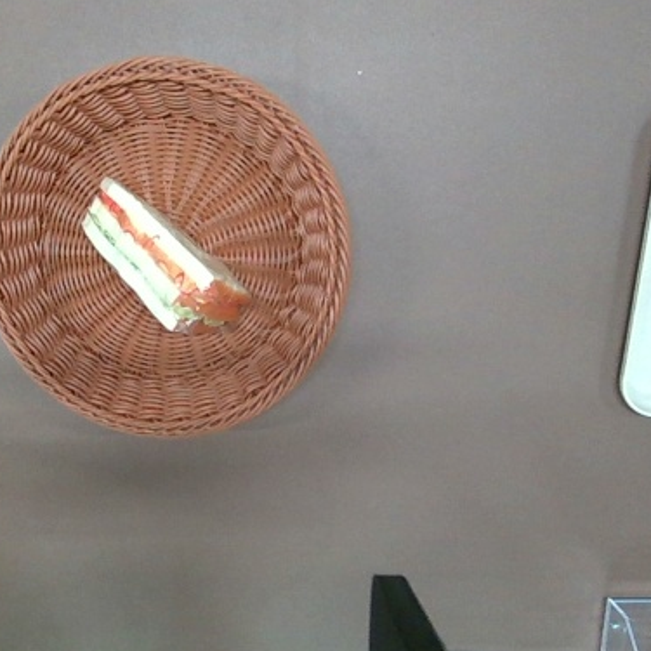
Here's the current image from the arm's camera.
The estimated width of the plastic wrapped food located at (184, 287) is 2 inches.
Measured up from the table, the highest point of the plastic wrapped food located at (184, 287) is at 5 inches.
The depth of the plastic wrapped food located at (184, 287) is 18 inches.
